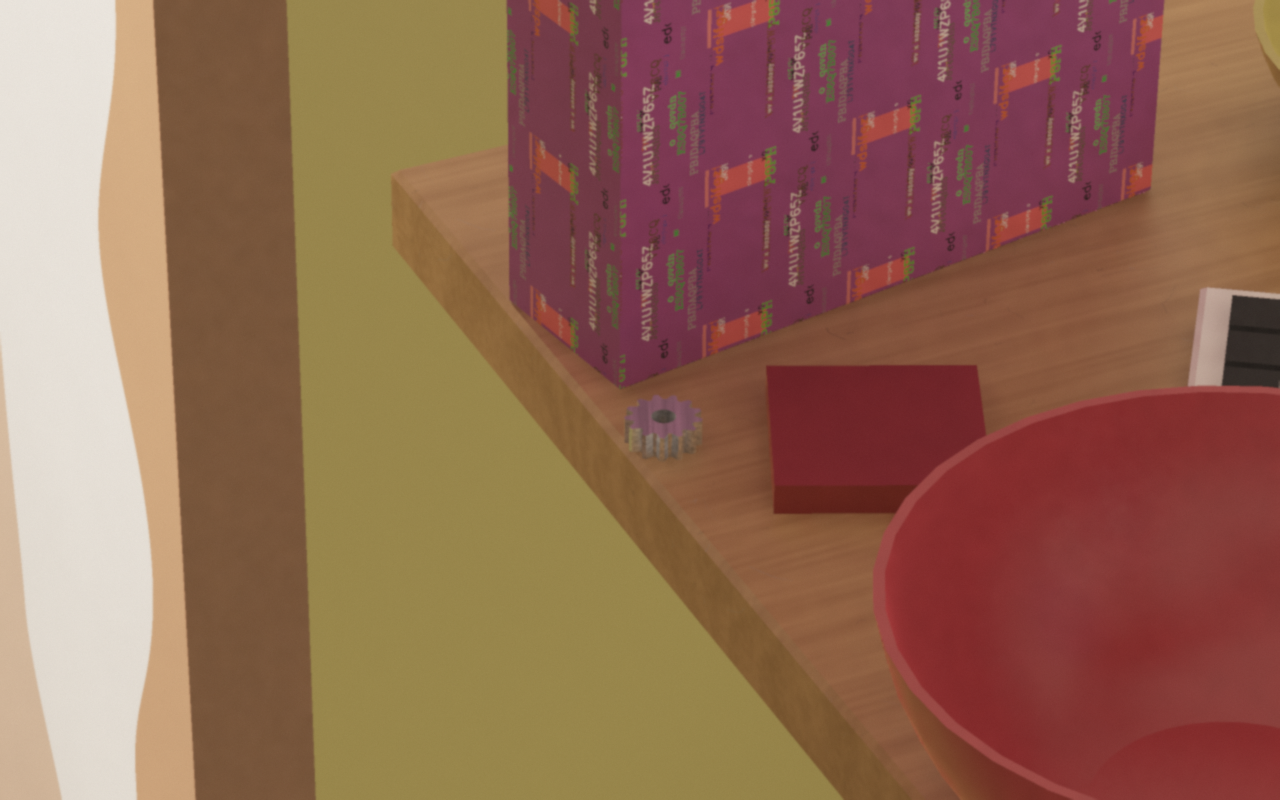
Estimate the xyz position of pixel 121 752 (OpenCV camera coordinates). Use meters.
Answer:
(-0.084, 0.057, 0.823)

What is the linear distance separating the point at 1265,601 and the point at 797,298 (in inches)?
8.07

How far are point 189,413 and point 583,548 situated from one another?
1.890 metres

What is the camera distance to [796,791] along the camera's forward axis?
2.469m

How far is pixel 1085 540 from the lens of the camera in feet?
4.348

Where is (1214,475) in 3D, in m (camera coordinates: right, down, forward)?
(0.151, 0.020, 1.331)

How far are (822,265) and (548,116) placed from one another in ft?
0.321

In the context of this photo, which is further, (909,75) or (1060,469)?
(909,75)

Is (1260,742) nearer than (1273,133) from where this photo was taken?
Yes

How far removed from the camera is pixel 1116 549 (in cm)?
132.8

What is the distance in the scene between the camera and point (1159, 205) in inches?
60.58

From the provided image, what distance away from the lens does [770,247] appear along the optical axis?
1460 millimetres

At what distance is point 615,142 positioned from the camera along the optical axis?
4.621 feet

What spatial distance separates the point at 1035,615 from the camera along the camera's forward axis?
131.6cm

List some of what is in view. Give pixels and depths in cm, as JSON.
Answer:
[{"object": "tile", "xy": [865, 432], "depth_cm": 141.8}]

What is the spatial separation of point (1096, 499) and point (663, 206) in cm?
17.1

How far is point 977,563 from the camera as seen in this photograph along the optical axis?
1306mm

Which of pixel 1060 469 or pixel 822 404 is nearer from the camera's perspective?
pixel 1060 469
